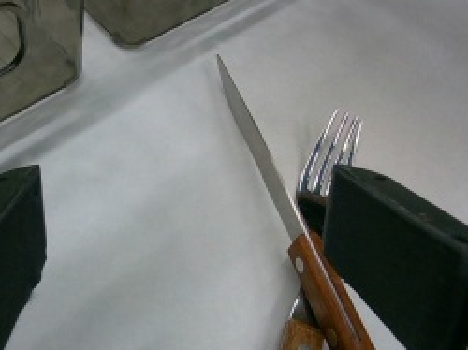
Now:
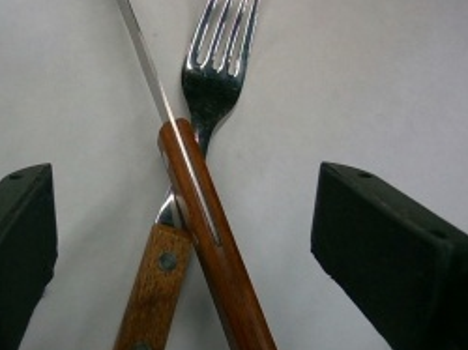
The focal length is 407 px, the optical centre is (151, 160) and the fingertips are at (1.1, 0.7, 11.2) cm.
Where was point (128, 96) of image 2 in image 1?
[255, 210]
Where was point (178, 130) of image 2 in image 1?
[311, 240]
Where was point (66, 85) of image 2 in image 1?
[207, 197]
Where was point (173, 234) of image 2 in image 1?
[308, 329]
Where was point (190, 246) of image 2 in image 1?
[323, 341]
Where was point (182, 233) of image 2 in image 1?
[315, 329]
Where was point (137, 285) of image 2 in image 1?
out of view
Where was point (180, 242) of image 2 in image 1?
[315, 336]
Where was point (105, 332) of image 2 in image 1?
out of view
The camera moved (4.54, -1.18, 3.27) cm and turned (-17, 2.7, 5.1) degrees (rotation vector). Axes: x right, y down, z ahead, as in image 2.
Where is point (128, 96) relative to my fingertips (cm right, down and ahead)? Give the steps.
Match in image 1: (255, 210)
Lens distortion: small
Without the rotation = (255, 210) rotated by (17, -2.7, -5.1) degrees = (234, 80)
Shift in x = 234 − 128 = 106 px
Pixels from centre = 234 − 151 = 83 px
Depth = (focal length × move right − pixels from centre × move ahead) ÷ shift = (407 × 4.54 − 83 × 3.27) ÷ 106 = (1847.78 − 271.41) ÷ 106 = 1576.37 ÷ 106 = 14.9 cm
Right of the camera = (x − centre x) × depth ÷ focal length = (128 − 151) × 14.9 ÷ 407 = -0.8 cm
Down from the camera = (y − centre y) × depth ÷ focal length = (96 − 160) × 14.9 ÷ 407 = -2.3 cm
From the fingertips = (right, down, depth) − fingertips = (-0.8, -2.3, 14.9) − (1.1, 0.7, 11.2) = (-1.9, -3.0, 3.7) cm
Between the fingers? no
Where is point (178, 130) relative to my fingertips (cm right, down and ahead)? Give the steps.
Match in image 1: (311, 240)
Lens distortion: small
Without the rotation = (311, 240) rotated by (17, -2.7, -5.1) degrees = (289, 105)
Shift in x = 289 − 178 = 111 px
Pixels from centre = 289 − 151 = 138 px
Depth = (focal length × move right − pixels from centre × move ahead) ÷ shift = (407 × 4.54 − 138 × 3.27) ÷ 111 = (1847.78 − 451.26) ÷ 111 = 1396.52 ÷ 111 = 12.6 cm
Right of the camera = (x − centre x) × depth ÷ focal length = (178 − 151) × 12.6 ÷ 407 = 0.8 cm
Down from the camera = (y − centre y) × depth ÷ focal length = (130 − 160) × 12.6 ÷ 407 = -0.9 cm
From the fingertips = (right, down, depth) − fingertips = (0.8, -0.9, 12.6) − (1.1, 0.7, 11.2) = (-0.3, -1.6, 1.4) cm
Between the fingers? no
